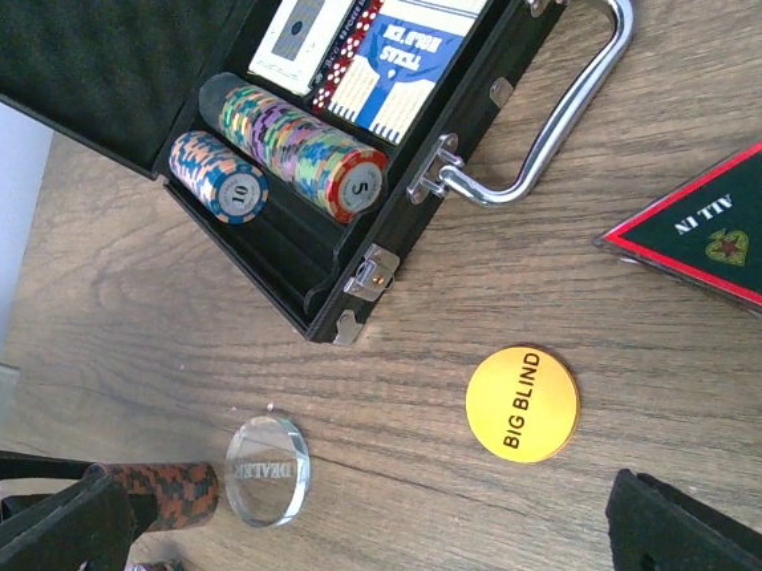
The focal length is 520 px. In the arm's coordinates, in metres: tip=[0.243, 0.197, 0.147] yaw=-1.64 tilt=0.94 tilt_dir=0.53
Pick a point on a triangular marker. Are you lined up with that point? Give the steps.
Triangular marker: pixel (712, 233)
Where the gripper would land, going straight down: (584, 490)
Gap right in the picture: about 0.056 m
Gap up in the picture: about 0.085 m
Picture right, in the arm's axes = (cos(yaw), sin(yaw)) = (cos(-1.64), sin(-1.64)) = (-0.069, -0.998)
Picture up, in the arm's axes = (-sin(yaw), cos(yaw)) = (0.998, -0.069)
Move = gap right * picture right + gap up * picture up = 0.056 * (-0.069, -0.998) + 0.085 * (0.998, -0.069) = (0.081, -0.062) m
Goal = tip + move = (0.243, 0.197) + (0.081, -0.062) = (0.324, 0.135) m
Length of the move = sqrt(0.081^2 + (-0.062)^2) = 0.102 m
Lined up (within 0.02 m)? 0.102 >= 0.02, so no
